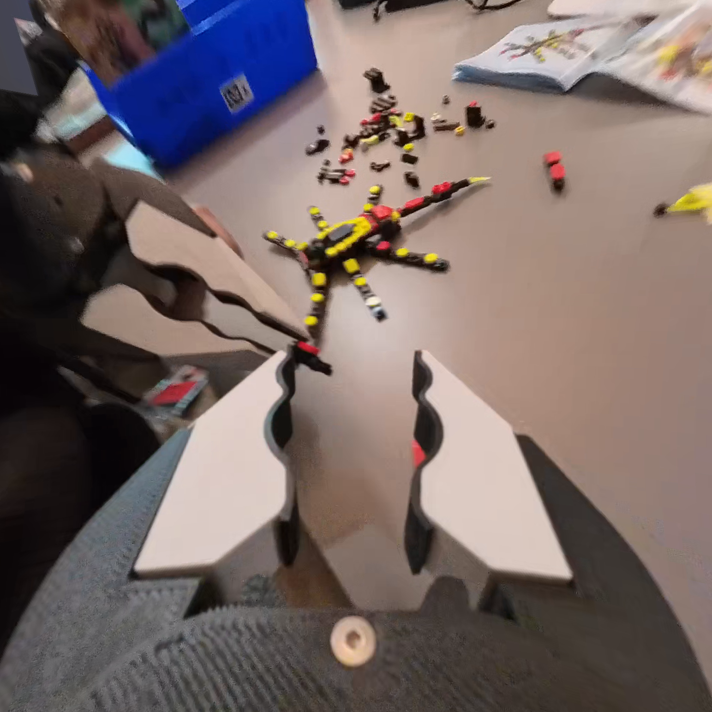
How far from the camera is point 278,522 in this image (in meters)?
0.068

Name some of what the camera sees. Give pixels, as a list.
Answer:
- open instruction booklet (608, 56)

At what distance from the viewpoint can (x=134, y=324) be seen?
176 mm

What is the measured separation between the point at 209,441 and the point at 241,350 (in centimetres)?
9.2

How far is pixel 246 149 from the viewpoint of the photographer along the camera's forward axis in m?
0.499

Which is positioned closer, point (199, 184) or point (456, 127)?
point (456, 127)

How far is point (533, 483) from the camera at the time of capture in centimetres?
7.6

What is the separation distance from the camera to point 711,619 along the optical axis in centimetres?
12.9

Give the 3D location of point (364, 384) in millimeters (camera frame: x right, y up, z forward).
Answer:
(6, -20, 237)

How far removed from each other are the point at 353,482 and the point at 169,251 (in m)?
0.149

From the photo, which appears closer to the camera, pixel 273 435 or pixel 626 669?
pixel 626 669

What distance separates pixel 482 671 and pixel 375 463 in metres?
0.162

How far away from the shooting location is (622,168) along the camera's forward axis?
27.4cm

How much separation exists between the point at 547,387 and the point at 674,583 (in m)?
0.096

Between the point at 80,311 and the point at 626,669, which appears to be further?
the point at 80,311

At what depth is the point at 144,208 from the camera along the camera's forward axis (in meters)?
0.182

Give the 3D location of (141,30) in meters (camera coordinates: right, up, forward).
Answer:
(-0.274, 0.412, 0.510)

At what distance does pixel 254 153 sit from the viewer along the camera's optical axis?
1.588 feet
